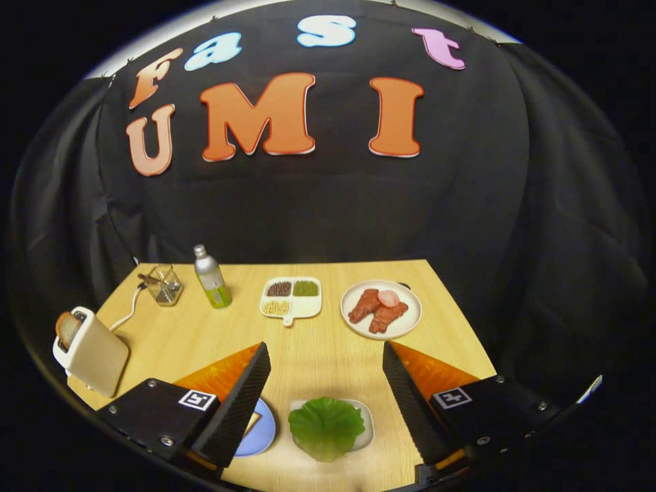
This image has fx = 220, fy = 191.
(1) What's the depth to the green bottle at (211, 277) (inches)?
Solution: approx. 19.5 inches
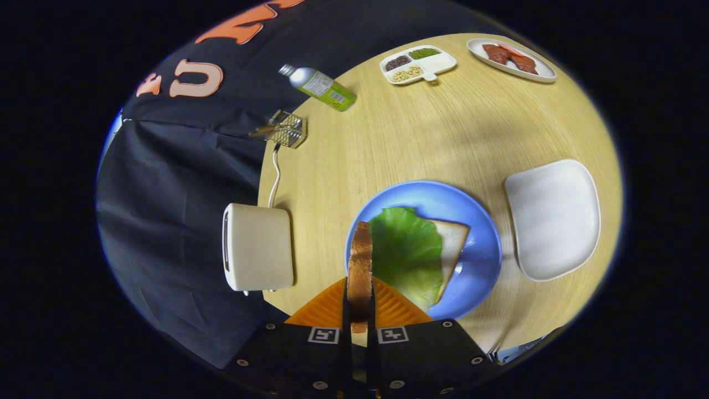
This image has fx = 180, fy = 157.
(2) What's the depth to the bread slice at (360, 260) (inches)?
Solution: approx. 4.8 inches
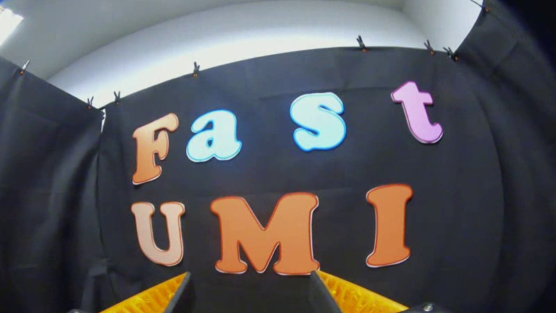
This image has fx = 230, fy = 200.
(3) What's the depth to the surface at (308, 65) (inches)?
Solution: approx. 30.3 inches
